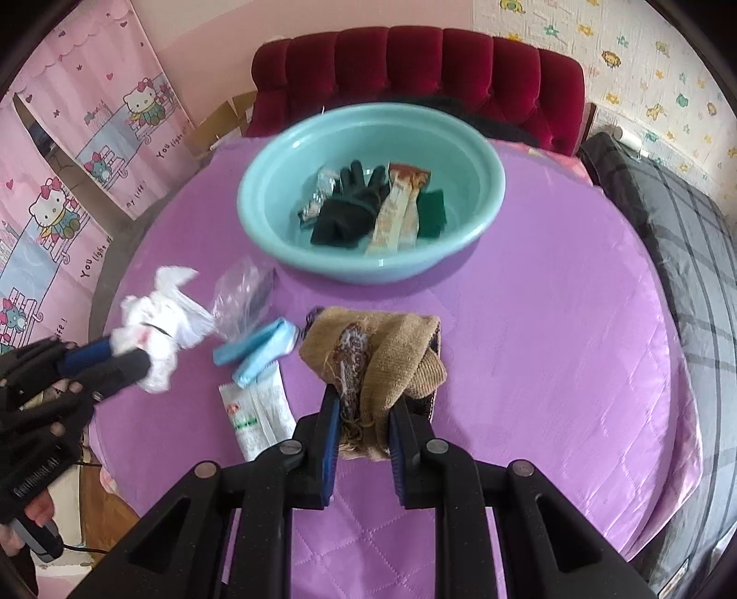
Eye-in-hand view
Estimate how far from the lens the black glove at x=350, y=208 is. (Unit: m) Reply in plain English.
From the lens, the black glove at x=350, y=208 is about 0.289m away.
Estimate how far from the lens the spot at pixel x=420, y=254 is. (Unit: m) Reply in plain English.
From the lens, the spot at pixel x=420, y=254 is about 0.192m away.
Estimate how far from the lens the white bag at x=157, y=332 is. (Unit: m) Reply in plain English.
From the lens, the white bag at x=157, y=332 is about 0.132m away.
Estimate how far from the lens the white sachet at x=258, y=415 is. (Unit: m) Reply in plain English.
From the lens, the white sachet at x=258, y=415 is about 0.242m away.
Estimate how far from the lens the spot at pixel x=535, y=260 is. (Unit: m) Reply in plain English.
From the lens, the spot at pixel x=535, y=260 is about 0.276m away.
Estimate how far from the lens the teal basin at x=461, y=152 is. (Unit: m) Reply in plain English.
From the lens, the teal basin at x=461, y=152 is about 0.271m away.
